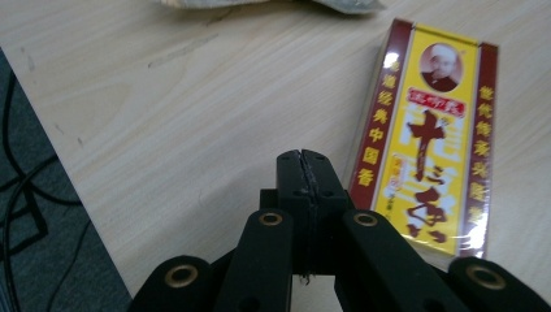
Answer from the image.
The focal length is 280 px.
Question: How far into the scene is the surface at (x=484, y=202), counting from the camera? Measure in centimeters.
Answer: roughly 12.2 cm

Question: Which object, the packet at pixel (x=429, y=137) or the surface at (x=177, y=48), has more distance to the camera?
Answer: the surface at (x=177, y=48)

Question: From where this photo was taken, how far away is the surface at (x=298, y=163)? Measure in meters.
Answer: roughly 0.099 m

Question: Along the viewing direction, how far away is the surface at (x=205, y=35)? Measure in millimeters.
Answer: roughly 182 mm

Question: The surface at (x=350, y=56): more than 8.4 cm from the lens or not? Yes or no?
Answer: yes

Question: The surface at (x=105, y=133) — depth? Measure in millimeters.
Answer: roughly 154 mm

